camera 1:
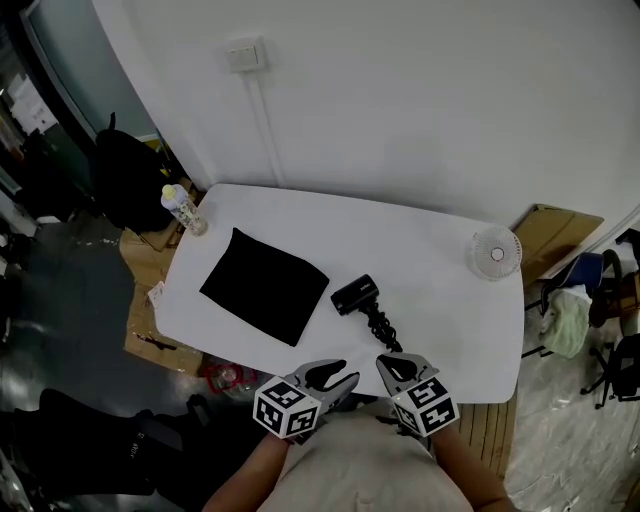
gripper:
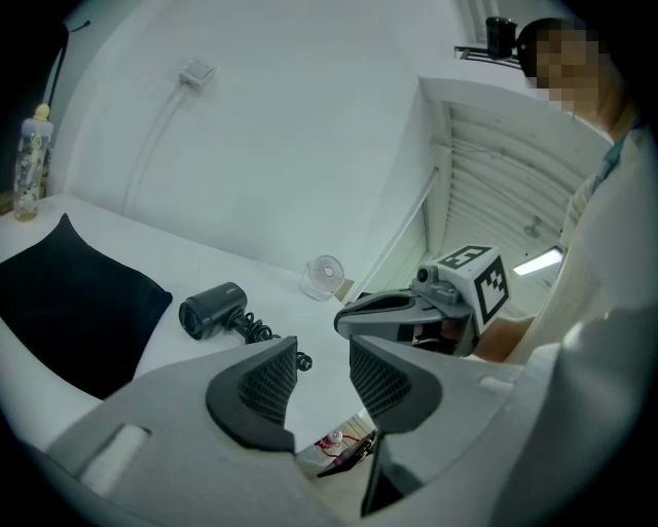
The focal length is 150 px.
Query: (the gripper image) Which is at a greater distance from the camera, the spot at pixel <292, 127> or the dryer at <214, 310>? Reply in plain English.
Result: The more distant is the spot at pixel <292, 127>.
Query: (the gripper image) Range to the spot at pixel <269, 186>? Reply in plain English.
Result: Close to 60.0 cm.
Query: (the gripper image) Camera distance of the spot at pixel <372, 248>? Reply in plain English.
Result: The camera is 156.7 cm from the spot at pixel <372, 248>.
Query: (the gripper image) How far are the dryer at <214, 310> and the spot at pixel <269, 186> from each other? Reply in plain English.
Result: Roughly 55.6 cm.
